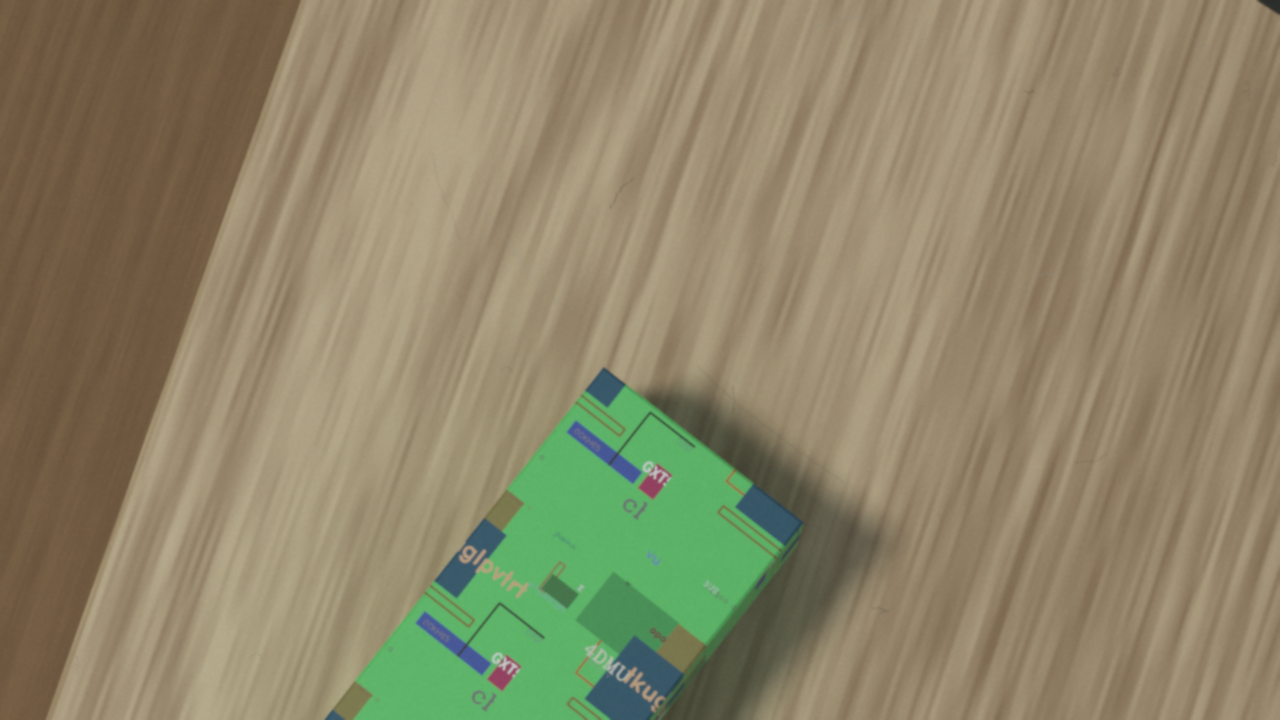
estimated 3D distance, the surface at <407, 684> to the surface at <637, 596> (centimeters): 7
lens-to-surface at <631, 625> distance (centimeters): 141
the surface at <631, 625> → the surface at <783, 561> length (centimeters): 8
farther of the surface at <209, 253> and the surface at <878, 410>: surface at <209, 253>
the surface at <783, 561> depth estimate (centimeters): 147
3D distance between the surface at <878, 410> and the surface at <209, 253> (centimeters): 75
distance from camera to the surface at <407, 684> (centimeters): 140
